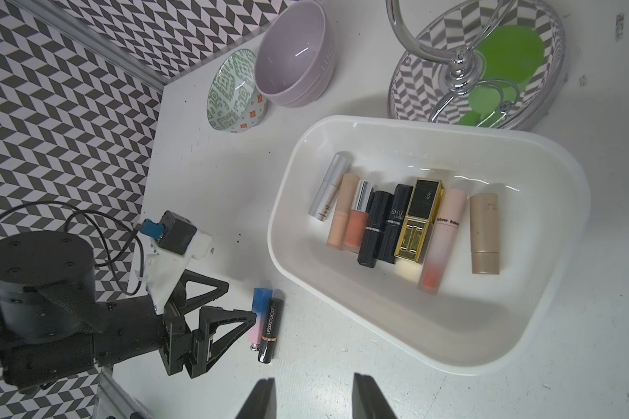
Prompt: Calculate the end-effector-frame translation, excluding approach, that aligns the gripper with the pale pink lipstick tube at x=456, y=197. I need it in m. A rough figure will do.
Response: You'd go 0.14m right and 0.02m up.

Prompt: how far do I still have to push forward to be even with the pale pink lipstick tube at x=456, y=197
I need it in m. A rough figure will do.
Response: 0.16m along the approach axis.

